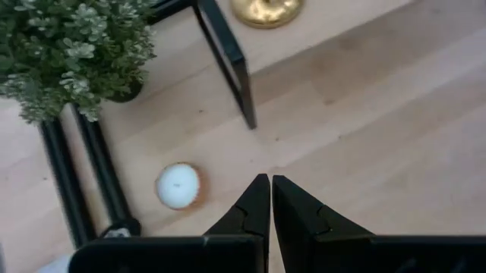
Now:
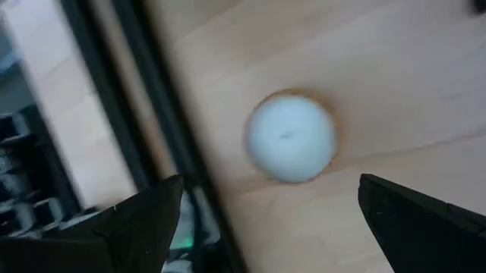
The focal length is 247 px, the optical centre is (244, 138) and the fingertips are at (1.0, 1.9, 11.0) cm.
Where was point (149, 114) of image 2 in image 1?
[93, 187]
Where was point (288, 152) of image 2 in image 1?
[177, 192]
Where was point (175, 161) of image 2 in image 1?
[110, 216]
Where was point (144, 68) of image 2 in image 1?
[95, 158]
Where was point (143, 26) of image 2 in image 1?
[98, 136]
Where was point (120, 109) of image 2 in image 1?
[72, 184]
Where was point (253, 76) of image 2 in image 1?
[161, 158]
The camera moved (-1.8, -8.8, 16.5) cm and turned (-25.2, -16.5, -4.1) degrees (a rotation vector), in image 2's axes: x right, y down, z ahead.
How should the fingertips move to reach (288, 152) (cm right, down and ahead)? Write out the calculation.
Match in image 1: (177, 192)
Lens distortion: small
Corrected for the turn = (177, 192) rotated by (25.2, 16.5, 4.1) degrees = (251, 79)
Disparity in y = 79 - 152 = -73 px
Pixels from centre = 79 - 138 = -59 px
Depth = (focal length * move down - pixels from centre * move ahead) / disparity = (247 * (-8.8) - (-59) * 16.5) / (-73) = (-2173.6 - (-973.5)) / (-73) = -1200.1 / (-73) = 16.4 cm
Right of the camera = (x - centre x) * depth / focal length = (288 - 244) * 16.4 / 247 = 2.9 cm
Down from the camera = (y - centre y) * depth / focal length = (152 - 138) * 16.4 / 247 = 0.9 cm
From the fingertips = (right, down, depth) - fingertips = (2.9, 0.9, 16.4) - (1.0, 1.9, 11.0) = (1.9, -1.0, 5.4) cm
If I closed now, would that point be between the fingertips? no
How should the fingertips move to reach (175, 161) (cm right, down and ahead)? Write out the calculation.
Match in image 1: (110, 216)
Lens distortion: small
Corrected for the turn = (110, 216) rotated by (25.2, 16.5, 4.1) degrees = (194, 96)
Disparity in y = 96 - 161 = -65 px
Pixels from centre = 96 - 138 = -42 px
Depth = (focal length * move down - pixels from centre * move ahead) / disparity = (247 * (-8.8) - (-42) * 16.5) / (-65) = (-2173.6 - (-693)) / (-65) = -1480.6 / (-65) = 22.8 cm
Right of the camera = (x - centre x) * depth / focal length = (175 - 244) * 22.8 / 247 = -6.4 cm
Down from the camera = (y - centre y) * depth / focal length = (161 - 138) * 22.8 / 247 = 2.1 cm
From the fingertips = (right, down, depth) - fingertips = (-6.4, 2.1, 22.8) - (1.0, 1.9, 11.0) = (-7.4, 0.2, 11.8) cm
If I closed now, would that point be between the fingertips? no
